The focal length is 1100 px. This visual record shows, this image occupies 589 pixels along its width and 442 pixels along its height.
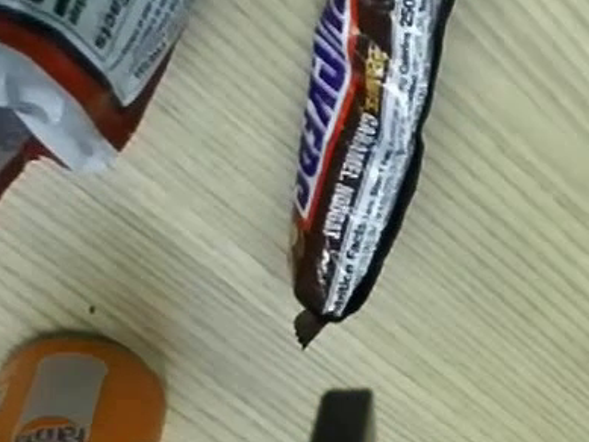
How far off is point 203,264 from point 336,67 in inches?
3.35

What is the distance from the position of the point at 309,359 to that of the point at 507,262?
0.253 feet

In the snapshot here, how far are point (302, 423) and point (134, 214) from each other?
0.324 feet

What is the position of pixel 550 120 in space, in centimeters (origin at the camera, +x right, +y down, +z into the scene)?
(8.0, -3.2, 34.2)

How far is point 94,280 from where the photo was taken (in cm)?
37.3

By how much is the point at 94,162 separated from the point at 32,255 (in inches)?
3.00

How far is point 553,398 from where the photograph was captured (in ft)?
1.288

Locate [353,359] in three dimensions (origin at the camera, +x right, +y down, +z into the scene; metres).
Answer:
(0.021, 0.049, 0.386)

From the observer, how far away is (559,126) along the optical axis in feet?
1.127

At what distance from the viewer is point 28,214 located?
0.362 m

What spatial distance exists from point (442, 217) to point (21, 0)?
0.153 meters

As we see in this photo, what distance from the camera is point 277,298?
14.78 inches

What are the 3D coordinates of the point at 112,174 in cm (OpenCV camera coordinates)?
(-5.5, -1.4, 35.5)

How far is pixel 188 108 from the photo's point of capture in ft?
1.130

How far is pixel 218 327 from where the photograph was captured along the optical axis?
38.1 centimetres

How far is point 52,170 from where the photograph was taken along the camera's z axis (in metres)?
0.355

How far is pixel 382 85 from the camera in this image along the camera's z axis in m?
0.316

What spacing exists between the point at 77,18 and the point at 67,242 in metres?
0.115
